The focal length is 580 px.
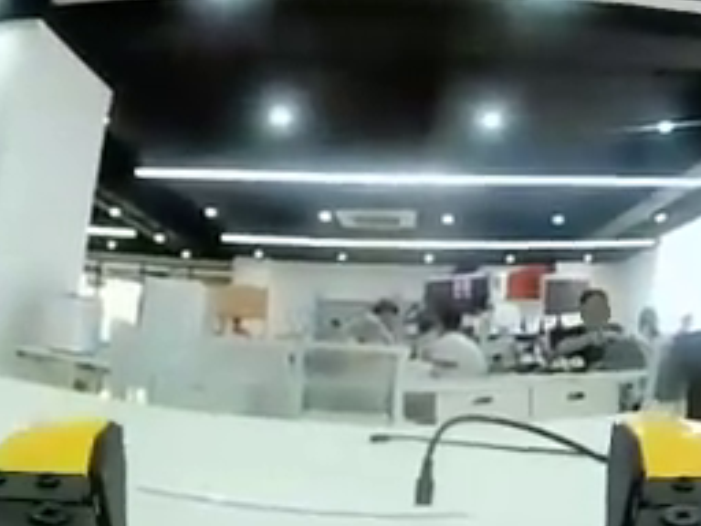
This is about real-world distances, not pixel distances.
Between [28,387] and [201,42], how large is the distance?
313.0 centimetres

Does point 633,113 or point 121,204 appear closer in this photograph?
point 633,113

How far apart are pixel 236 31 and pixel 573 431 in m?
3.332

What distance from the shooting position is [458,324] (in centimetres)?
485.4

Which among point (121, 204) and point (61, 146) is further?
point (121, 204)

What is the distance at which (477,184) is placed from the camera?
5.175m

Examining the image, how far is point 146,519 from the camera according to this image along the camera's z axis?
40.0cm

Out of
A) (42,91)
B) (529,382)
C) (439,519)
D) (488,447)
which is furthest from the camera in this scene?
(42,91)

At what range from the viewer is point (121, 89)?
4.383 meters

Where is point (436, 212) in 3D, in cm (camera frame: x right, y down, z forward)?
(81.1, -46.7, 542.7)

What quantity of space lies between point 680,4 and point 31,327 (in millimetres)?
3973

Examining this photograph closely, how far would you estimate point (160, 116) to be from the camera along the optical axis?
488.6 cm

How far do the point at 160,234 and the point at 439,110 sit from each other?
2.844 metres

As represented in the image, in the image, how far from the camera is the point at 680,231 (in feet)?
18.458

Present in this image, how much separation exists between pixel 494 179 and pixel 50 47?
12.373ft

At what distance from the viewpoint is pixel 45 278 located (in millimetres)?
3033

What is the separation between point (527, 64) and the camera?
3736mm

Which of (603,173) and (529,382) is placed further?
(603,173)

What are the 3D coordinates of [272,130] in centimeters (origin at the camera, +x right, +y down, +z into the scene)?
(-70.3, -117.6, 507.8)

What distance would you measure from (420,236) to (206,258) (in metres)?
2.073

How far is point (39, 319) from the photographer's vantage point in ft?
9.790

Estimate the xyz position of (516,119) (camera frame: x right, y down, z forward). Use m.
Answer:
(1.380, -1.162, 4.579)

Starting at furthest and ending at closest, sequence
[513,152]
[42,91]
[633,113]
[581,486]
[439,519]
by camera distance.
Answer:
[513,152], [633,113], [42,91], [581,486], [439,519]
